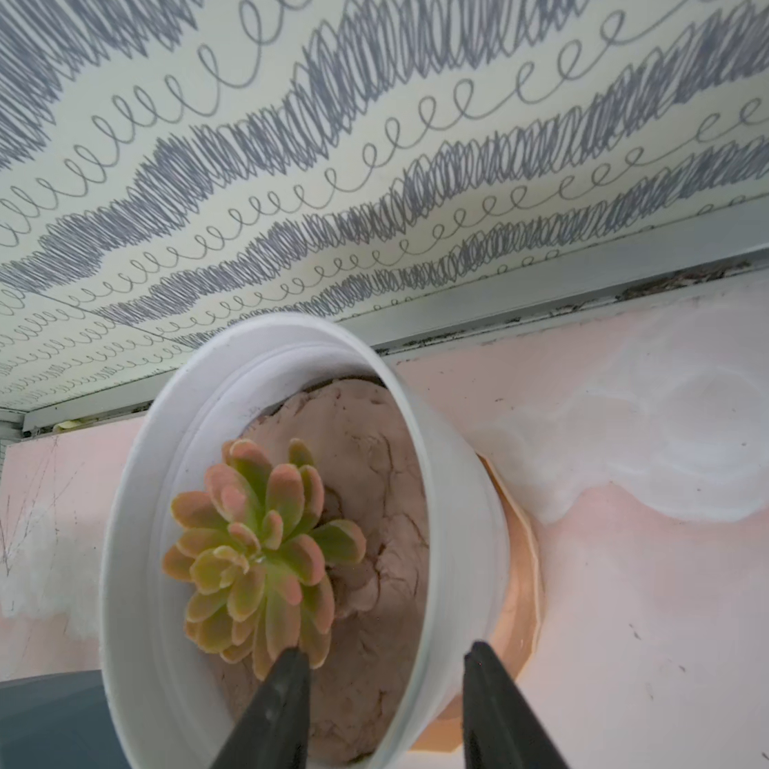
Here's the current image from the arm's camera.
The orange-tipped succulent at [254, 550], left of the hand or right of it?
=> left
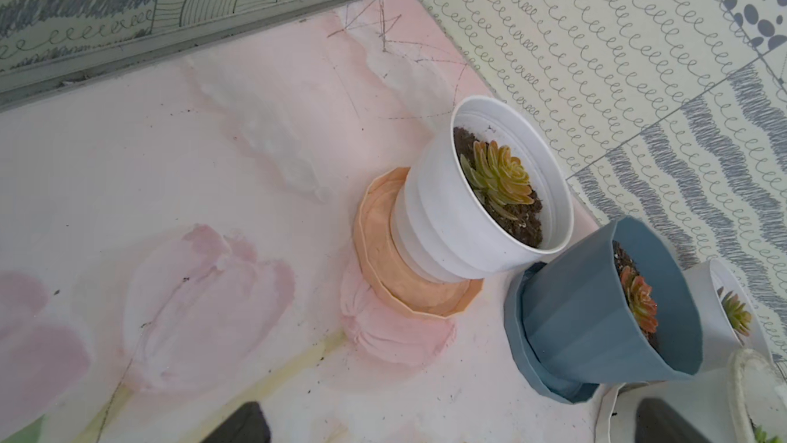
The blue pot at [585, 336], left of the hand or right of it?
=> right
